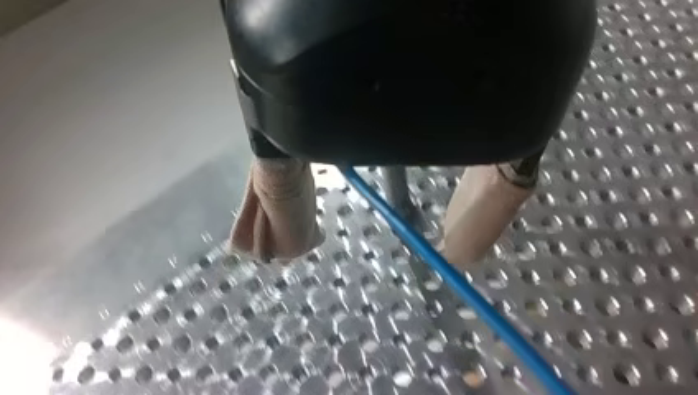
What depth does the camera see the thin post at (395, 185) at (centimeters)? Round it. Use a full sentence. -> In camera coordinates, the thin post at (395, 185) has a depth of 23 centimetres.
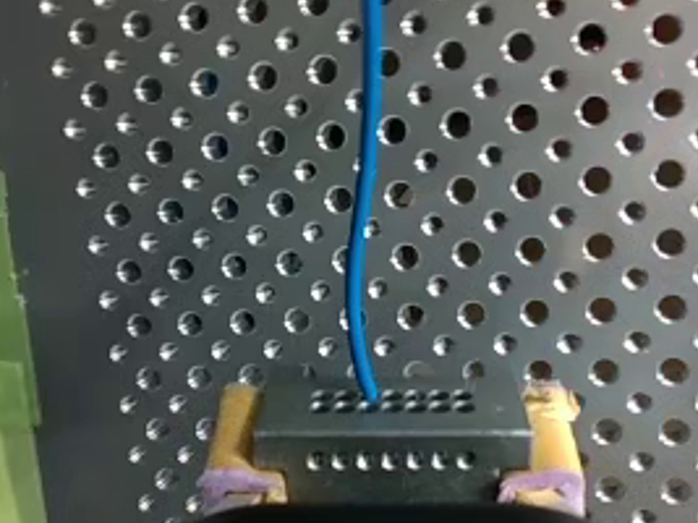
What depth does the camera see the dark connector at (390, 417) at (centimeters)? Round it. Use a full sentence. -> In camera coordinates, the dark connector at (390, 417) has a depth of 12 centimetres.
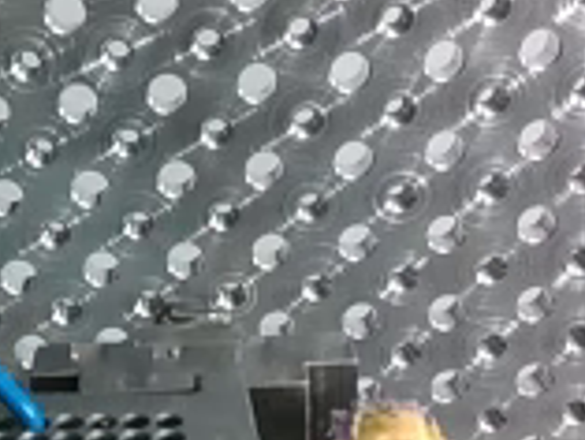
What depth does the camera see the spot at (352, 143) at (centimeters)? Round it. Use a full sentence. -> In camera coordinates, the spot at (352, 143) has a depth of 26 centimetres.
